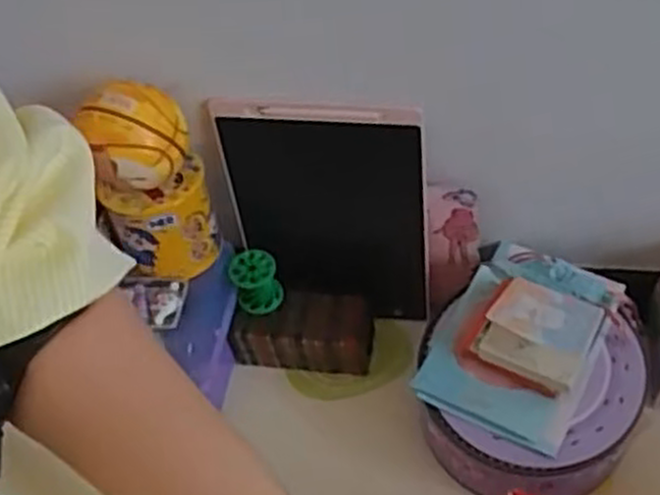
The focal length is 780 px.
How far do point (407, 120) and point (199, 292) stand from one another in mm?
288

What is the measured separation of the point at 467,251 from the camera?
30.55 inches

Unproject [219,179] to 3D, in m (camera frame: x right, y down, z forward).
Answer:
(-0.104, -0.065, 0.764)

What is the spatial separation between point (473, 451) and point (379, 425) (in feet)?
0.478

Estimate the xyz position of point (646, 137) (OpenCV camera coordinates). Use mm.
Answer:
(285, -100, 675)

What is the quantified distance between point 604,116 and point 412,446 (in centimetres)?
36.5

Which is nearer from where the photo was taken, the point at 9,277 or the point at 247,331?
the point at 9,277

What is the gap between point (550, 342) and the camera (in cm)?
64.2

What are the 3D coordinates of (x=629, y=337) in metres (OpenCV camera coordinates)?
(0.276, 0.083, 0.694)

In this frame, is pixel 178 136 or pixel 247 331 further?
pixel 247 331

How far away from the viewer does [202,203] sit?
0.732 m

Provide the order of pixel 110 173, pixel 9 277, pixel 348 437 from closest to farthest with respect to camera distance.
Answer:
pixel 9 277 < pixel 110 173 < pixel 348 437

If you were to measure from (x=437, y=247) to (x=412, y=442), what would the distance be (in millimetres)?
194

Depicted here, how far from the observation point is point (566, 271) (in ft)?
2.358

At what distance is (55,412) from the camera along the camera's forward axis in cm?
29.6

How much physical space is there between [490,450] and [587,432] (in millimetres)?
85

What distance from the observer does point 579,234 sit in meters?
0.758

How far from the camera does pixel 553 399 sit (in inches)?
26.09

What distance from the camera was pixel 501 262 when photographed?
29.14 inches

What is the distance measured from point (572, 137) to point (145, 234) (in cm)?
39.0

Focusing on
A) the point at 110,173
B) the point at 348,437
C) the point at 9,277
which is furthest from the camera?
the point at 348,437

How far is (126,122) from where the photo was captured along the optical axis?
639mm
